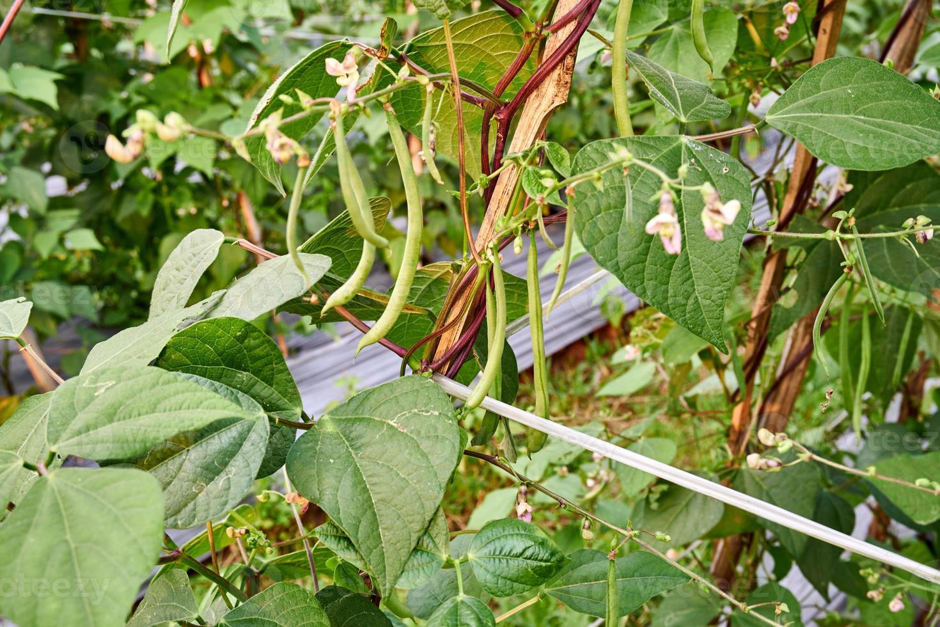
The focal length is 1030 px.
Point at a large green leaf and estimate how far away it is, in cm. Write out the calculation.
Pixel: (381, 468)
Opposite edges: (377, 588), (401, 378)
Span in pixels = √((401 - 377)² + (588 - 378)²) = 211 px
Actual span ≈ 10.6 cm
Depth = focal length × actual span / span in pixels = 1030 × 10.6 / 211 = 51.7 cm
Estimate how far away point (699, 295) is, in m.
0.549
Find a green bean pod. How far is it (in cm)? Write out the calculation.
Pixel: (410, 238)
Opposite edges: (387, 334), (389, 104)
Span in pixels = √((389 - 387)² + (334 - 104)²) = 230 px
Actual span ≈ 11.8 cm
Depth = focal length × actual span / span in pixels = 1030 × 11.8 / 230 = 52.8 cm
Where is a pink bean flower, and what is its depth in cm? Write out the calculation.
Pixel: (666, 224)
Opposite edges: (663, 192), (672, 254)
Span in pixels = √((672 - 663)² + (254 - 192)²) = 63 px
Actual span ≈ 2.9 cm
Depth = focal length × actual span / span in pixels = 1030 × 2.9 / 63 = 47.4 cm
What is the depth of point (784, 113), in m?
0.624
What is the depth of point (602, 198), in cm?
54.6
